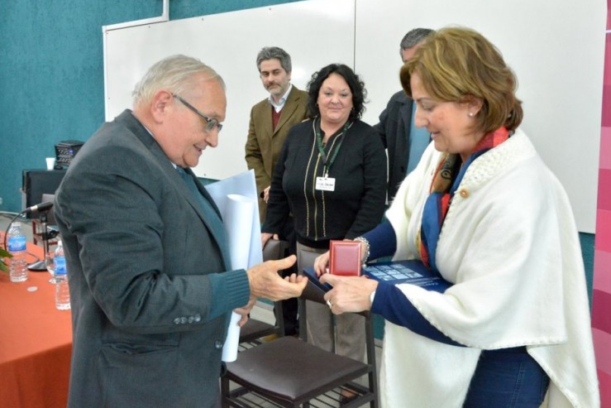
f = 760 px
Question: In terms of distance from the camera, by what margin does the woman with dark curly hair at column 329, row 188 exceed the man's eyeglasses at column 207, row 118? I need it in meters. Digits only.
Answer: 1.07

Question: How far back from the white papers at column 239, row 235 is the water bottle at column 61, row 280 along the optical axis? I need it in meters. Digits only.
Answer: 0.53

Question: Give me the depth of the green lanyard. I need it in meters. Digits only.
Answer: 2.88

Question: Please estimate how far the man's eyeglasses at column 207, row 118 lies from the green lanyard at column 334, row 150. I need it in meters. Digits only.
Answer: 1.14

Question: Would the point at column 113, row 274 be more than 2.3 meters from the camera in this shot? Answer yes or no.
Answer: No.

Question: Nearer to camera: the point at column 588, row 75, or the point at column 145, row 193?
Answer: point at column 145, row 193

